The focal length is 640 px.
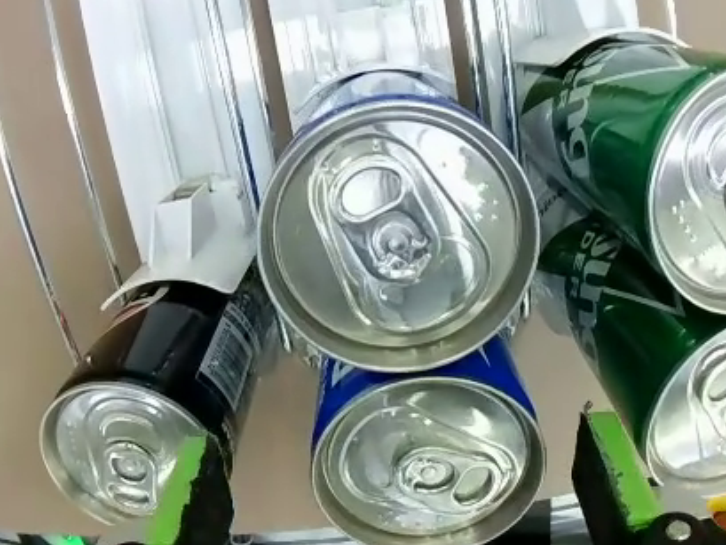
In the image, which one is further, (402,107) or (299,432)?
(299,432)

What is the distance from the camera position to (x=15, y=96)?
240 mm

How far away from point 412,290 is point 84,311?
21.3 centimetres

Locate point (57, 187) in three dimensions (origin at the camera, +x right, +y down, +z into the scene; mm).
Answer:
(-132, -37, 255)

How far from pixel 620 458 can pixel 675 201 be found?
0.052 meters

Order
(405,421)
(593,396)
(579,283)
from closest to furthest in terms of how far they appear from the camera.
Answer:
(405,421)
(579,283)
(593,396)

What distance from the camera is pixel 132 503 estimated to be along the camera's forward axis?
0.530ft

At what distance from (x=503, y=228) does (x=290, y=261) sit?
3.9cm

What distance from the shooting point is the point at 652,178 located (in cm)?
10.9

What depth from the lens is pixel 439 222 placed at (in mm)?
112

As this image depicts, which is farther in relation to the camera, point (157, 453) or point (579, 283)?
point (579, 283)

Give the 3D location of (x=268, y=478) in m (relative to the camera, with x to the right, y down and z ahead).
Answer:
(-0.047, 0.105, 0.314)

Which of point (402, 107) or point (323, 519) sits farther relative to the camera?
point (323, 519)

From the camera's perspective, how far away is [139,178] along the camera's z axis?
0.248 meters

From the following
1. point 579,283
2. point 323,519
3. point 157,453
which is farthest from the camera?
point 323,519

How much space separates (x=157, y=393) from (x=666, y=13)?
23.4cm

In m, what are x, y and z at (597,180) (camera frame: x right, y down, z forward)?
(0.055, -0.021, 0.142)

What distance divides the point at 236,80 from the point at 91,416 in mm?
139

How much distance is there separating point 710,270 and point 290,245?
82 mm

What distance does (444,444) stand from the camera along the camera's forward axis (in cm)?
13.1

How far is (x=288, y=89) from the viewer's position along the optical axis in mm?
235

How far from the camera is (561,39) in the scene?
0.192 m

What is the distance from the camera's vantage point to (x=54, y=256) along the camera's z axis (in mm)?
268
